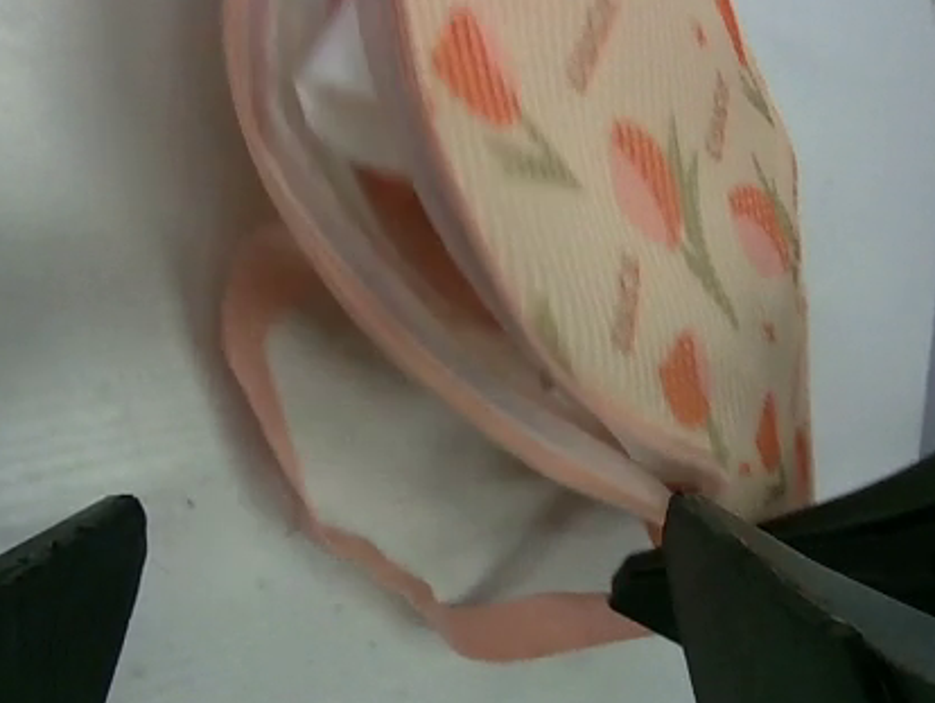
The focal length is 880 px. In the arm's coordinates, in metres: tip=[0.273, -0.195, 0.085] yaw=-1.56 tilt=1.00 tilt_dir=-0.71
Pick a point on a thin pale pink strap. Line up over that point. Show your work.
Thin pale pink strap: at (272, 276)
Going straight down, the gripper lands at: (176, 425)
Gap right in the picture ≈ 0.025 m
Gap up in the picture ≈ 0.033 m
Picture right, in the arm's axes = (cos(yaw), sin(yaw)) = (cos(-1.56), sin(-1.56)) = (0.011, -1.000)
Picture up, in the arm's axes = (-sin(yaw), cos(yaw)) = (1.000, 0.011)
Move = gap right × picture right + gap up × picture up = 0.025 × (0.011, -1.000) + 0.033 × (1.000, 0.011) = (0.033, -0.025) m
Goal = tip + move = (0.273, -0.195) + (0.033, -0.025) = (0.306, -0.220) m
Distance to move = √(0.033² + (-0.025)²) = 0.041 m
Lined up before the move (within 0.02 m)? 0.041 ≥ 0.02, so no
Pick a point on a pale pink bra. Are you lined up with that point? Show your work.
Pale pink bra: at (511, 123)
Going straight down, the gripper lands at: (176, 425)
Gap right in the picture ≈ 0.033 m
Gap up in the picture ≈ 0.065 m
Picture right, in the arm's axes = (cos(yaw), sin(yaw)) = (cos(-1.56), sin(-1.56)) = (0.011, -1.000)
Picture up, in the arm's axes = (-sin(yaw), cos(yaw)) = (1.000, 0.011)
Move = gap right × picture right + gap up × picture up = 0.033 × (0.011, -1.000) + 0.065 × (1.000, 0.011) = (0.065, -0.032) m
Goal = tip + move = (0.273, -0.195) + (0.065, -0.032) = (0.338, -0.227) m
Distance to move = √(0.065² + (-0.032)²) = 0.072 m
Lined up (within 0.02 m)? 0.072 ≥ 0.02, so no
